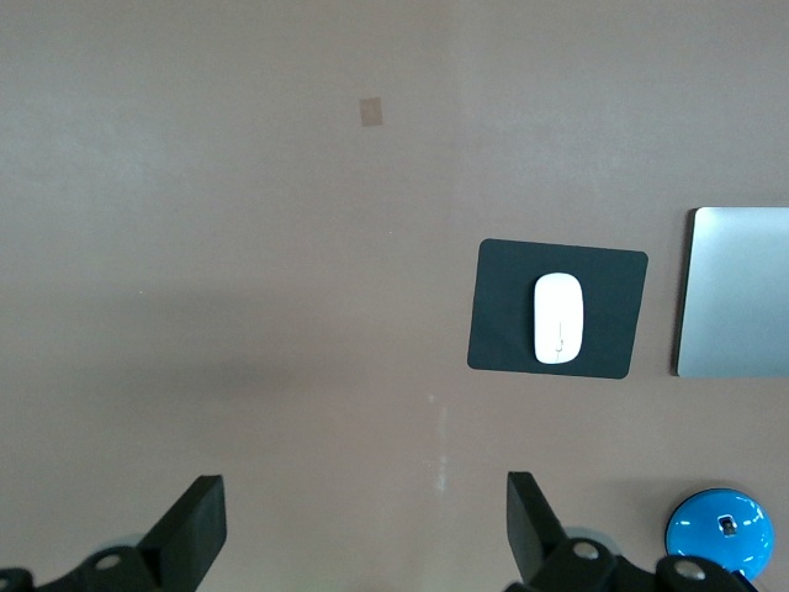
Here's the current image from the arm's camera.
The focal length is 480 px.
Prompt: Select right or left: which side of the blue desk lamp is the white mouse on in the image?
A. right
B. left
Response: B

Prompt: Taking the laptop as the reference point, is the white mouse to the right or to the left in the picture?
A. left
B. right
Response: A

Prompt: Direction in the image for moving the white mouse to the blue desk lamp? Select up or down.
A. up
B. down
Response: B

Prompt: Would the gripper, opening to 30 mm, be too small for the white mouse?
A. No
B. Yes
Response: B

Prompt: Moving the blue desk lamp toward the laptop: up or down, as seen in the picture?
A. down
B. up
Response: B

